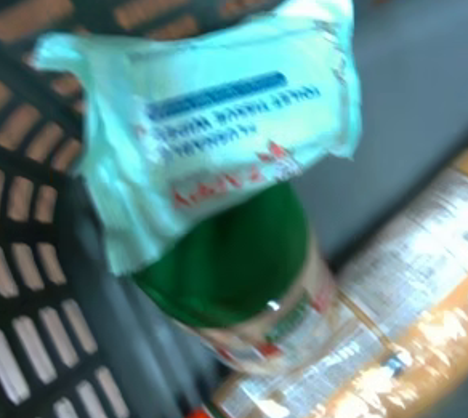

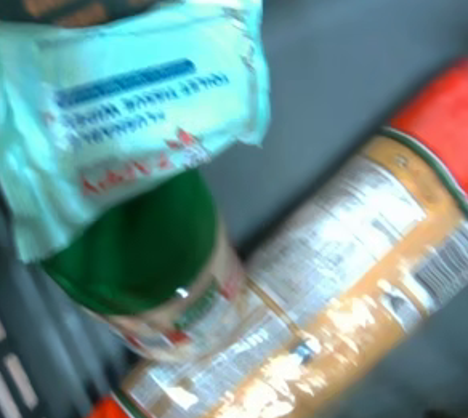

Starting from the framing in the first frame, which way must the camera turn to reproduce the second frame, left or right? right
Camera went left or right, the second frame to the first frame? left
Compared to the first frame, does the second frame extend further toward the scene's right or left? right
